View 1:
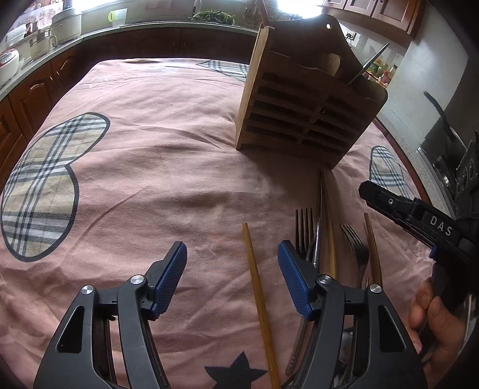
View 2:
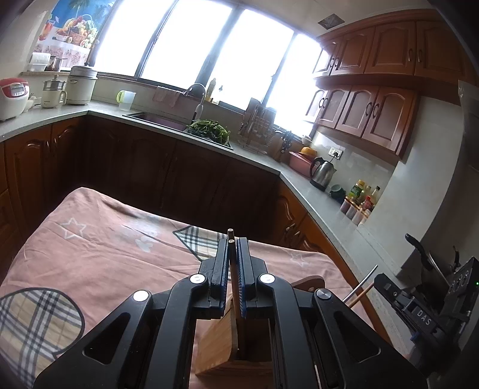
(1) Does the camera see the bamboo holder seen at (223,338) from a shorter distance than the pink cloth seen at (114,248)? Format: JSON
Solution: {"estimate": true}
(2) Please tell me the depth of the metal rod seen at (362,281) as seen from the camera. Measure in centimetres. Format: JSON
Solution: {"estimate_cm": 16.7}
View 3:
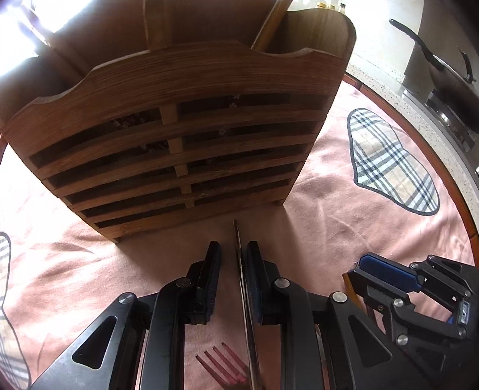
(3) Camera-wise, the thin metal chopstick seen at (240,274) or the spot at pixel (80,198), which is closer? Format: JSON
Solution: {"estimate": "spot at pixel (80,198)"}
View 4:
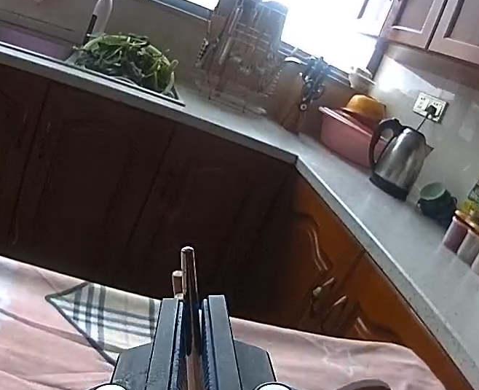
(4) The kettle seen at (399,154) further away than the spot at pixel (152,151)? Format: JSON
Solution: {"estimate": true}
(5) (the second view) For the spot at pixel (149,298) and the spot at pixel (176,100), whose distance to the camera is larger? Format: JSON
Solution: {"estimate": "spot at pixel (176,100)"}
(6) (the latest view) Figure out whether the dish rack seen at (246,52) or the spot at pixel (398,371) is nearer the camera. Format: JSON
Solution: {"estimate": "spot at pixel (398,371)"}
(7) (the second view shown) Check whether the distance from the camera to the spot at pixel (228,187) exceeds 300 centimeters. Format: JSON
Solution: {"estimate": false}
